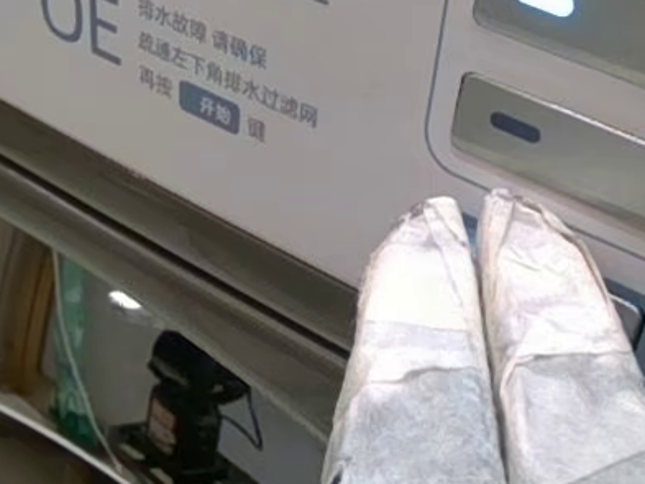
**Question:** I'm checking: the point at x=286, y=64 further than 8 cm from the camera? Answer yes or no.
**Answer:** Yes

**Question:** Quick one: depth of the point at x=521, y=120?
**Answer:** 13.5 cm

**Question:** How far off is the point at x=384, y=114 from whoever took this picture?
**Answer:** 14.7 cm

**Question:** the depth at the point at x=247, y=222?
**Answer:** 16.8 cm

